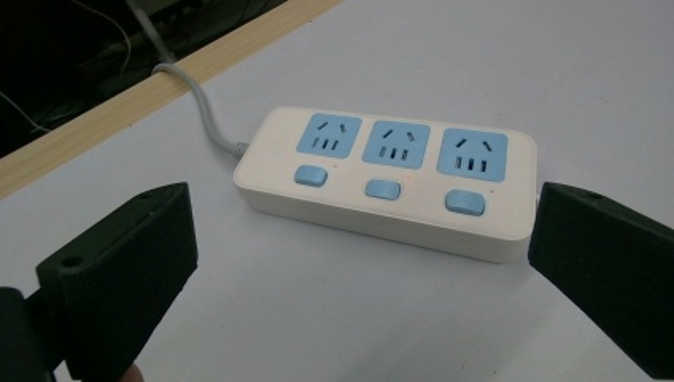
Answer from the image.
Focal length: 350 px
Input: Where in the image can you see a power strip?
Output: 390,183
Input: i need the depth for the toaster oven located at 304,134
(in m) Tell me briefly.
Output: I don't see the toaster oven anywhere in the frame.
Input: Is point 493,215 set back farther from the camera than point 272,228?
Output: no
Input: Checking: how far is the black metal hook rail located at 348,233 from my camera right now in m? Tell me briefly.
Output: This photo doesn't show any black metal hook rail.
